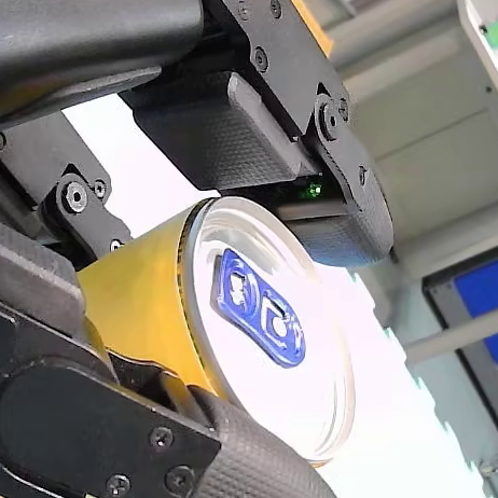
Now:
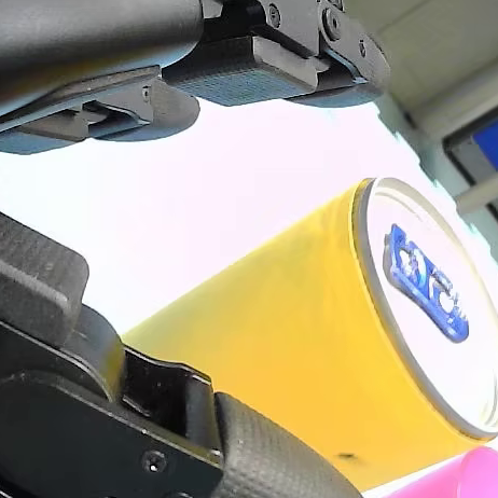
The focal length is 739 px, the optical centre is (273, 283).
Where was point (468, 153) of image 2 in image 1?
[445, 296]
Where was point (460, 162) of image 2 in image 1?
[436, 304]
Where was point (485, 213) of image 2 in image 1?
[453, 359]
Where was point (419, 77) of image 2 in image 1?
[410, 212]
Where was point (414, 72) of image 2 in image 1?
[406, 207]
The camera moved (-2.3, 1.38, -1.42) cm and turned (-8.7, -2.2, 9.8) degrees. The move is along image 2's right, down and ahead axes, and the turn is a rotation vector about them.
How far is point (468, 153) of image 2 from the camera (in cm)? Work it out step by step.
In image 1: (445, 296)
Lens distortion: too large to triangulate
Depth ≈ 267.0 cm
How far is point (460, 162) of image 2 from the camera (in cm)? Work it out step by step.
In image 1: (436, 304)
Lens distortion: too large to triangulate
Depth ≈ 271.6 cm
